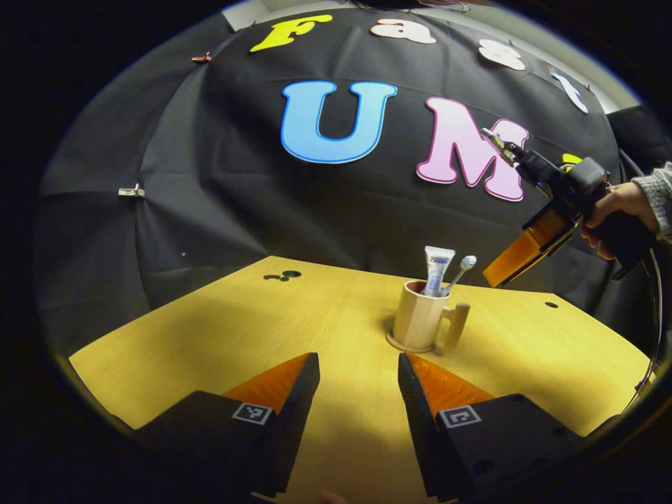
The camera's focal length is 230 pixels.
Input: What's the depth of the surface at (374, 217) in this frame, in mm?
Output: Approx. 631 mm.
Input: From the viewpoint of this shot, is the beige handled cup at (418, 316) under 600 mm away? (Y/N)
Output: Y.
Input: Looking at this photo, what's the depth of the round coaster at (411, 346), in mm?
Output: Approx. 320 mm.
